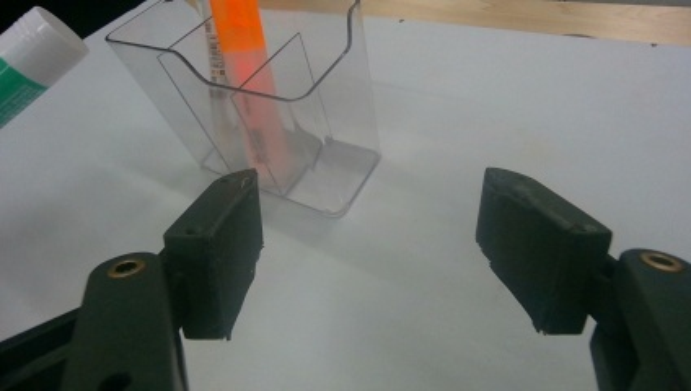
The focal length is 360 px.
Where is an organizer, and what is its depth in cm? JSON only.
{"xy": [284, 123], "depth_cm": 15.7}
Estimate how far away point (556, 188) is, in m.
0.198
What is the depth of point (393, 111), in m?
0.264
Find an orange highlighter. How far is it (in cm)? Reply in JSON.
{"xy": [243, 28], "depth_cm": 18.5}
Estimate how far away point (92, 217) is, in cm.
24.9
